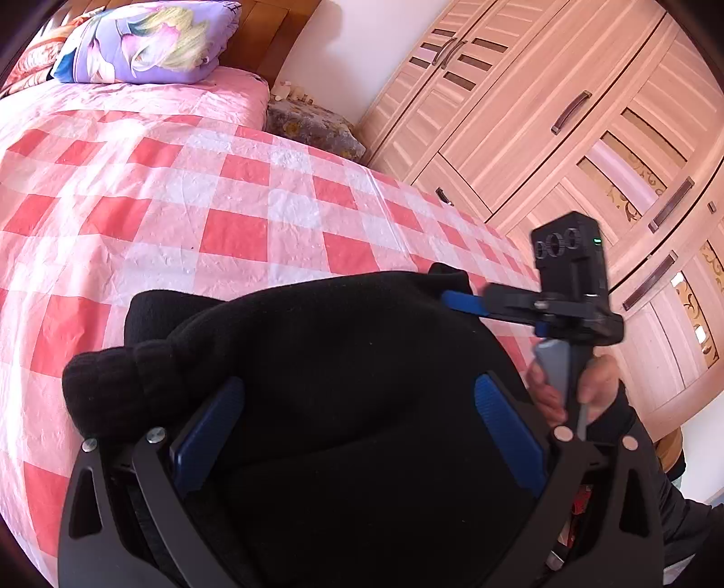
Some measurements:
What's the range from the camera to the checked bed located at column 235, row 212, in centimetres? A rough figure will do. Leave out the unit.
23
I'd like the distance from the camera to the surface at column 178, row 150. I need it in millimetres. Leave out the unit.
233
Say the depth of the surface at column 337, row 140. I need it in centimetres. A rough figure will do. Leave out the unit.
123
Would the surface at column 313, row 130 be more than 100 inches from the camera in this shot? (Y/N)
N
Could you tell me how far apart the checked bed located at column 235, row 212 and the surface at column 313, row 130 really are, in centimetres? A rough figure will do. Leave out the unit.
119
